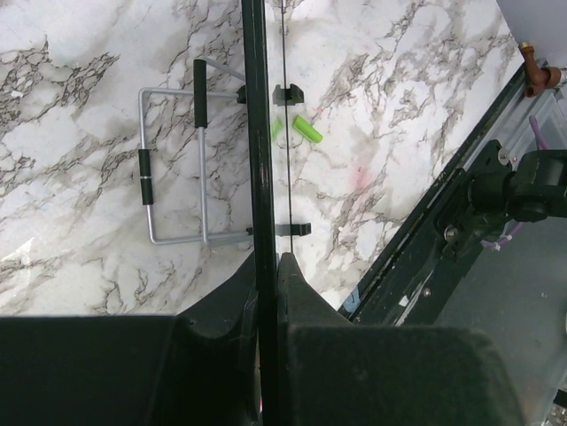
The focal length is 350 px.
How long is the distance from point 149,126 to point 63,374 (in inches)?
13.71

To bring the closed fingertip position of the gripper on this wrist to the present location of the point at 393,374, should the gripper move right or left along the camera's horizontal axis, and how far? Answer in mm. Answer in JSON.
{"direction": "right", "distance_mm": 16}

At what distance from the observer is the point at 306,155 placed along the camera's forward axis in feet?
1.392

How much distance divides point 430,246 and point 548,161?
0.184 meters

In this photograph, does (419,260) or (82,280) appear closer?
(82,280)

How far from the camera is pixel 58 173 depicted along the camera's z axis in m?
0.310

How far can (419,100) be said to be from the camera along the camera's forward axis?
0.506 metres

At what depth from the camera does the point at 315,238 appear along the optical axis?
433 millimetres

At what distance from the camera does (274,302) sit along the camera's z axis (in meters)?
0.094

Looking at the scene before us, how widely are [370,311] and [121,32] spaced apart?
43.8 centimetres

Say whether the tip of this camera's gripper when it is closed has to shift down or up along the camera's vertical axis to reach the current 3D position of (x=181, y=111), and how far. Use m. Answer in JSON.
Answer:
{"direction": "up", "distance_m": 0.128}

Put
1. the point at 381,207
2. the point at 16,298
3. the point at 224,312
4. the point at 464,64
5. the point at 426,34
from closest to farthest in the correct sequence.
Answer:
the point at 224,312 → the point at 16,298 → the point at 381,207 → the point at 426,34 → the point at 464,64

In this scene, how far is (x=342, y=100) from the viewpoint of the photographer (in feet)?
1.460

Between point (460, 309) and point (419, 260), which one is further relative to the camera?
point (460, 309)

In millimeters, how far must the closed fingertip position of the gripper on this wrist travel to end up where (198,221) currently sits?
235

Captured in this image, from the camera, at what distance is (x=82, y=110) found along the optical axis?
0.317 metres

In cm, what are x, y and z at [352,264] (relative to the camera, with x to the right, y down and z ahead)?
(8.8, 6.3, 45.8)

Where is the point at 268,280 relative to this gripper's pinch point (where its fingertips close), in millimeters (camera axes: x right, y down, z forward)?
(1, 0, -48)

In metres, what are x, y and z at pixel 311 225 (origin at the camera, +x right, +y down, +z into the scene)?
(0.032, 0.011, 0.429)

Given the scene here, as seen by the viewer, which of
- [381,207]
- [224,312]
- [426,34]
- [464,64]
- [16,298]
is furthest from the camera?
[464,64]

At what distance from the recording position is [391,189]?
486mm

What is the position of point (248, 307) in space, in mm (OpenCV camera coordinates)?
(-9, 22, 86)

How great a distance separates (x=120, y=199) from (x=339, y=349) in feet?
1.129

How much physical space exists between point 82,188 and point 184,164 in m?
0.097

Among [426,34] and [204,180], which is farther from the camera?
[426,34]

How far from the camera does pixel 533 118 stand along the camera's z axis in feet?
2.066

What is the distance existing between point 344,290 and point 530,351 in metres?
0.448
